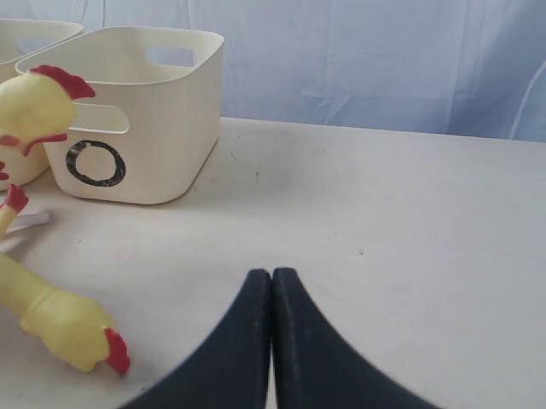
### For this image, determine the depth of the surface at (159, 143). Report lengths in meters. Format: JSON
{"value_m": 0.415}

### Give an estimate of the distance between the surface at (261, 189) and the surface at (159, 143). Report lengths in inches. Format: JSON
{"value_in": 5.4}

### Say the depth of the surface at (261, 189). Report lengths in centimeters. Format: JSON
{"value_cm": 49.9}

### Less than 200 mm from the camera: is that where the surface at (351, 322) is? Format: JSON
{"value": false}

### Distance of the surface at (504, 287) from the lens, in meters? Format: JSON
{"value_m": 0.375}

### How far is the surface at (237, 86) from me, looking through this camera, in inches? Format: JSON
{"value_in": 31.1}

